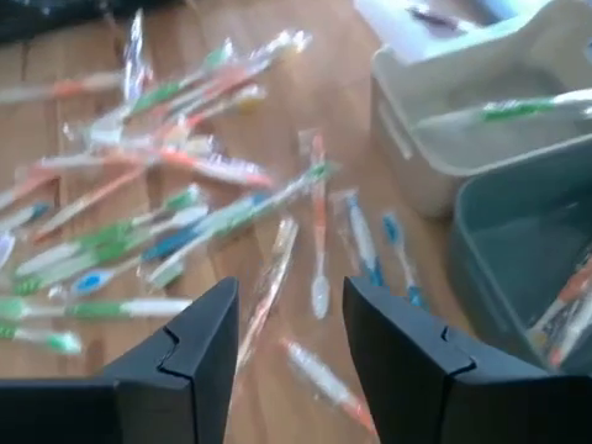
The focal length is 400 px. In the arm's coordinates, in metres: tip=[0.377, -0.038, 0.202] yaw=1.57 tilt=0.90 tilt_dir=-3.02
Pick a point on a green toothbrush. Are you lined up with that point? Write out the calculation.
Green toothbrush: pixel (184, 199)
Going straight down, the gripper lands at: (318, 393)
Error right in the picture ≈ -0.107 m
Error up in the picture ≈ 0.162 m
Picture right, in the arm's axes = (cos(yaw), sin(yaw)) = (cos(1.57), sin(1.57)) = (0.001, 1.000)
Picture up, in the arm's axes = (-sin(yaw), cos(yaw)) = (-1.000, 0.001)
Move = error right × picture right + error up × picture up = -0.107 × (0.001, 1.000) + 0.162 × (-1.000, 0.001) = (-0.162, -0.107) m
New position = tip + move = (0.377, -0.038) + (-0.162, -0.107) = (0.215, -0.145) m
Length of the move = √((-0.162)² + (-0.107)²) = 0.194 m
Lined up (within 0.02 m)? 0.194 ≥ 0.02, so no
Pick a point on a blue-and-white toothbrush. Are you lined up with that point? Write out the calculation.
Blue-and-white toothbrush: pixel (392, 227)
Going straight down, the gripper lands at: (318, 393)
Error right in the picture ≈ 0.071 m
Error up in the picture ≈ 0.127 m
Picture right, in the arm's axes = (cos(yaw), sin(yaw)) = (cos(1.57), sin(1.57)) = (0.001, 1.000)
Picture up, in the arm's axes = (-sin(yaw), cos(yaw)) = (-1.000, 0.001)
Move = error right × picture right + error up × picture up = 0.071 × (0.001, 1.000) + 0.127 × (-1.000, 0.001) = (-0.127, 0.071) m
New position = tip + move = (0.377, -0.038) + (-0.127, 0.071) = (0.250, 0.033) m
Length of the move = √((-0.127)² + 0.071²) = 0.145 m
Lined up (within 0.02 m)? 0.145 ≥ 0.02, so no
